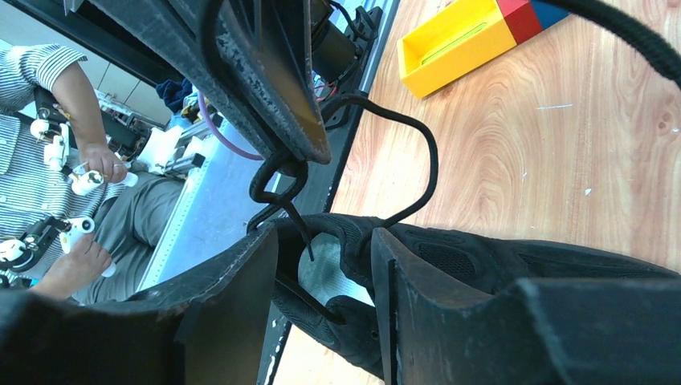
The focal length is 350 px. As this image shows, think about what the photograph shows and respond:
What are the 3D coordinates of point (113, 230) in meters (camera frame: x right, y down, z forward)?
(-0.586, 0.105, 0.896)

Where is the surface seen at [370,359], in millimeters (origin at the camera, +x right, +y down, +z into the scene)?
(16, 78, 158)

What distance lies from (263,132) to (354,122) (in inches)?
13.43

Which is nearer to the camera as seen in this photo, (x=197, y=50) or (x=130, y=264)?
(x=197, y=50)

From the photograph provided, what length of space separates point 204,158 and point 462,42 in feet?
2.186

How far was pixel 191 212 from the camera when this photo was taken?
0.722 meters

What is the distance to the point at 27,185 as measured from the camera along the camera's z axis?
0.793 metres

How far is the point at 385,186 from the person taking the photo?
1.098 feet

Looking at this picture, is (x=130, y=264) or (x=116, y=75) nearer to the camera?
(x=130, y=264)

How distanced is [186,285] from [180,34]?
6.0 centimetres

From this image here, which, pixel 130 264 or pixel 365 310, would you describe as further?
pixel 130 264

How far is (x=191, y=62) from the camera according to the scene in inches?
3.35

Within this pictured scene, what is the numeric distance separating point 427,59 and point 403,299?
0.338 meters

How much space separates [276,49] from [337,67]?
0.370 m

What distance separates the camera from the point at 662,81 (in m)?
0.201

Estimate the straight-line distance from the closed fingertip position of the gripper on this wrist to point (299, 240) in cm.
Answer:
10.1

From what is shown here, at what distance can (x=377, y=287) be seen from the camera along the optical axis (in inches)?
4.92

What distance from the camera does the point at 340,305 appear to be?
0.509ft

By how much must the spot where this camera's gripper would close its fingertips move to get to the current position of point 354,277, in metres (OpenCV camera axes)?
(0.014, 0.023, 0.014)

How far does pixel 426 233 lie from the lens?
18.8cm

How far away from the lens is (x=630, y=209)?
0.186m

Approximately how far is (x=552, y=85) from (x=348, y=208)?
206 millimetres

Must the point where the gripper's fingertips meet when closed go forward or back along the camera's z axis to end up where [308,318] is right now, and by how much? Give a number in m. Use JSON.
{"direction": "forward", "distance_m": 0.049}

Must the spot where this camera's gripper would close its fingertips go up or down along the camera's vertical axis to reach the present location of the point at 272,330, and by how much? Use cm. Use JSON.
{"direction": "down", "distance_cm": 13.1}

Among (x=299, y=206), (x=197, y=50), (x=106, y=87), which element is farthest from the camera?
(x=106, y=87)

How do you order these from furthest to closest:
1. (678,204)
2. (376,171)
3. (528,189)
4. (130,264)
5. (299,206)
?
(130,264) > (299,206) > (376,171) > (528,189) > (678,204)

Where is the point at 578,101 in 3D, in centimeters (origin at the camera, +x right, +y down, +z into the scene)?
(16.4, -6.1, 23.2)
